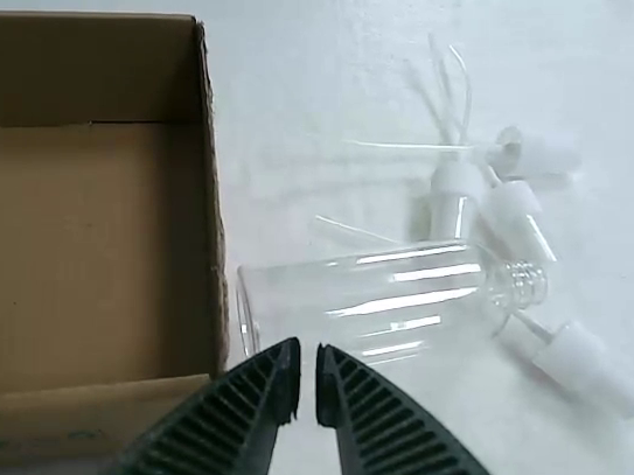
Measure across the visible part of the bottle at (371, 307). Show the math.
Physical size ≈ 13.0 cm
Opposite edges: (240, 323), (547, 287)
Apparent size = √((547 - 240)² + (323 - 287)²) = 309 px
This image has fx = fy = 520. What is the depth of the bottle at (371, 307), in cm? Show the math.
Distance from the camera = focal length × physical size / apparent size = 520 × 13.0 / 309 = 21.9 cm
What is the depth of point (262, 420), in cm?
10.7
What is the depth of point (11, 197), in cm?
21.2
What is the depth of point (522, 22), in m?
0.332
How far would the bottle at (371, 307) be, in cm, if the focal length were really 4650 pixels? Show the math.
Distance from the camera = focal length × physical size / apparent size = 4650 × 13.0 / 309 = 195.6 cm
